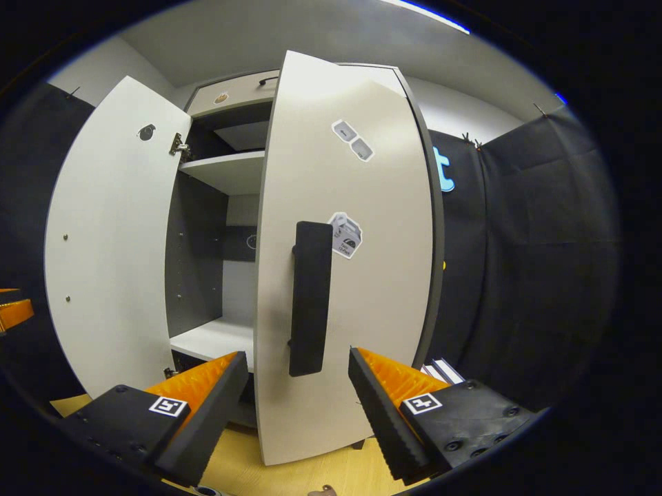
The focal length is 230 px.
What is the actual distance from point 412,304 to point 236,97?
56.9 centimetres

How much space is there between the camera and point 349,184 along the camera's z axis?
0.262m

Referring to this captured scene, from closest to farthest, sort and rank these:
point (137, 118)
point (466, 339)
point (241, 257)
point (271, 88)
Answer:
point (137, 118), point (271, 88), point (241, 257), point (466, 339)

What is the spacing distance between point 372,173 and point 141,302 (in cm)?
45.9

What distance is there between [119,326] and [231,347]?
24.6cm

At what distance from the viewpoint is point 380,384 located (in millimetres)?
93

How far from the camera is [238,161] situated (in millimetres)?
375

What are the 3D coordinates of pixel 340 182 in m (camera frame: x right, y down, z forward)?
(0.013, -0.091, 0.257)

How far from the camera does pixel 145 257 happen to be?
29.8cm

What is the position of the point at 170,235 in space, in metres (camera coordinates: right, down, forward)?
(-0.331, -0.032, 0.369)

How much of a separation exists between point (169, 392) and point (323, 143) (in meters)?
0.308

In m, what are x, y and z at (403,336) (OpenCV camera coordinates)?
(0.111, 0.145, 0.289)

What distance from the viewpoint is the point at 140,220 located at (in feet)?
0.916

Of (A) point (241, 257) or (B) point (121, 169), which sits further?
(A) point (241, 257)

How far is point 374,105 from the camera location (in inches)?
11.39

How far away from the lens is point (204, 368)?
9.5cm

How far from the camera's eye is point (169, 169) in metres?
0.336

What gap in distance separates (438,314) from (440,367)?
0.439 metres

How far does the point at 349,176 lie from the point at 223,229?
1.552ft

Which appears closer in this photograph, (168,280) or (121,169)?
(121,169)

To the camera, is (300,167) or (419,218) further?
(419,218)

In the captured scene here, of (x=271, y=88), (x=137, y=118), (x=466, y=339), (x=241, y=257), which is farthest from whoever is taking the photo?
(x=466, y=339)

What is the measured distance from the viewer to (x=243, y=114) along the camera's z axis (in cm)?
39.0
